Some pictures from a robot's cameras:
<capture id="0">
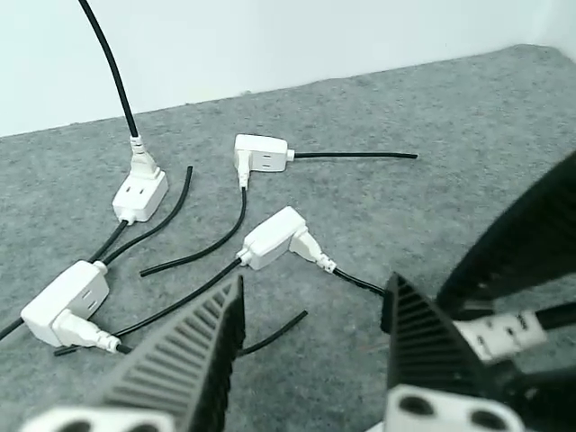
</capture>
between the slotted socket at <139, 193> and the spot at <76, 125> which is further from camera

The spot at <76, 125>.

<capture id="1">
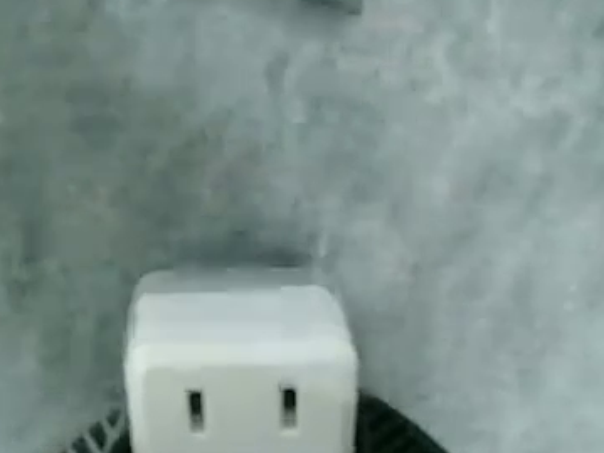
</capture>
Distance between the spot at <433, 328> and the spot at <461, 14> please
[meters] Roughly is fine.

0.05 metres.

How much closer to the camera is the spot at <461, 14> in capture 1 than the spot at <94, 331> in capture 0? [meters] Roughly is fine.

0.12 metres.

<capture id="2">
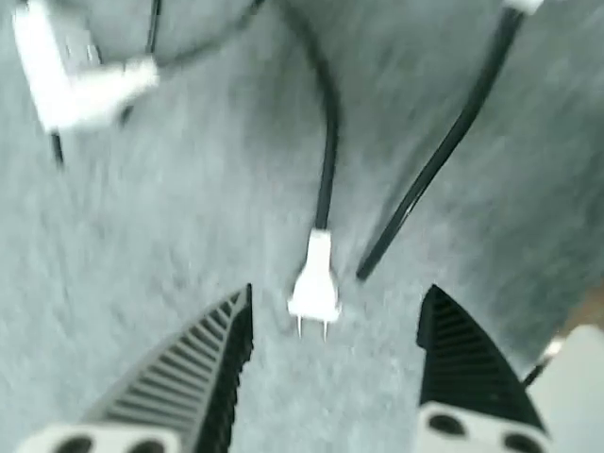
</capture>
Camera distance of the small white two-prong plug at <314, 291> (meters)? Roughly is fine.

0.20 metres.

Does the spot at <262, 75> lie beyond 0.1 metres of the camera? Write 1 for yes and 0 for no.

1

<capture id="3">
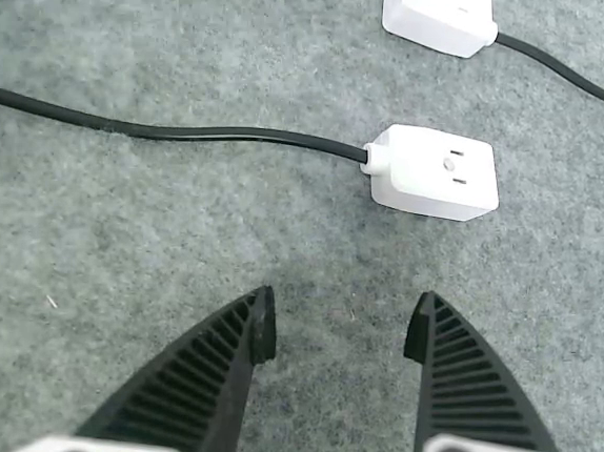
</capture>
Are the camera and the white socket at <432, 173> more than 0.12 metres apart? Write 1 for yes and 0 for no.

1

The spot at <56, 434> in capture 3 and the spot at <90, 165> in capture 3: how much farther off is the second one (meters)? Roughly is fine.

0.02 metres.

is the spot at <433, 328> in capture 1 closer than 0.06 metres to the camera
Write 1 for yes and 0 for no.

0

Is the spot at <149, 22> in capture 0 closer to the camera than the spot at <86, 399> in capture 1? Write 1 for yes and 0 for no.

0

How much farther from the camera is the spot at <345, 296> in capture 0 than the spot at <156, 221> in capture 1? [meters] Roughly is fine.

0.15 metres.

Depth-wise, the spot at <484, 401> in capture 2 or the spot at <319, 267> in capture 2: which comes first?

The spot at <484, 401> in capture 2.

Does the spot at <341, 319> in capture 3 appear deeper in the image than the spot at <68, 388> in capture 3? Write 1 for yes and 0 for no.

1

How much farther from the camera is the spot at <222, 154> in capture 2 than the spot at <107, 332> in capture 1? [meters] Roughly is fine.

0.08 metres.

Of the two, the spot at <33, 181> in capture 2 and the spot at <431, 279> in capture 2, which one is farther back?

The spot at <33, 181> in capture 2.

